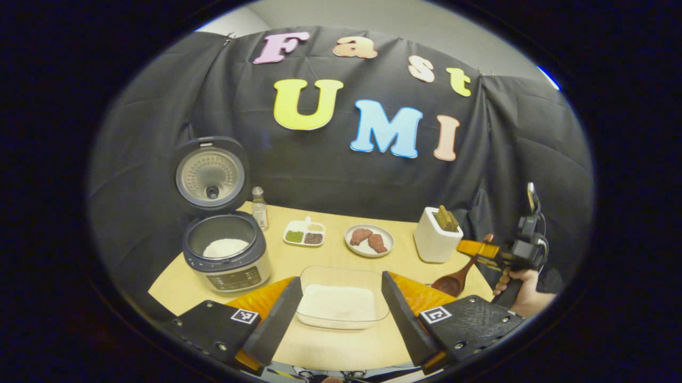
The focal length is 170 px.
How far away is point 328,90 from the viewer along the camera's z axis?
67.7 centimetres

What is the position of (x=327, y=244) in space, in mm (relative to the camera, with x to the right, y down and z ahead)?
(-57, 211, 631)

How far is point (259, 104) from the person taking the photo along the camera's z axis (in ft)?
2.182

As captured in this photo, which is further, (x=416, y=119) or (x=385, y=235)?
(x=416, y=119)

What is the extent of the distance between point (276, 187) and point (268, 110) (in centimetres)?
46.1

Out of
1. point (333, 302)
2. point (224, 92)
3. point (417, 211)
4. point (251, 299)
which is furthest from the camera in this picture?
point (417, 211)

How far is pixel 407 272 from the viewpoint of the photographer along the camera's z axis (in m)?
0.501

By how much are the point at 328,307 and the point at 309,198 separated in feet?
2.140

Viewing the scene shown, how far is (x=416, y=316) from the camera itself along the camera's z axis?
0.069 meters

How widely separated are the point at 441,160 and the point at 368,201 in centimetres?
53.0

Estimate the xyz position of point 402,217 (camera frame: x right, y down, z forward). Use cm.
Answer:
(36.8, 15.2, 100.5)

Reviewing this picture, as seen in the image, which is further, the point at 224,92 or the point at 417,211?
the point at 417,211

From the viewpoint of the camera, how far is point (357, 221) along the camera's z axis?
0.831 metres

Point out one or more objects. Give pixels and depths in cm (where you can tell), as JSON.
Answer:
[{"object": "wooden table", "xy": [331, 345]}, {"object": "wooden spoon", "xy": [453, 279]}, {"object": "rice cooker", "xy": [226, 256]}, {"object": "small bottle", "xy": [260, 207], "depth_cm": 60.7}, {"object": "white chopstick holder", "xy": [436, 236], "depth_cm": 50.7}]

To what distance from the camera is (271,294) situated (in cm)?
10.2

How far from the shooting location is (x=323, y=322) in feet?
0.972

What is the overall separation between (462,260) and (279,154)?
102.3 centimetres

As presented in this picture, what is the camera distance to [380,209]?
96.5 cm
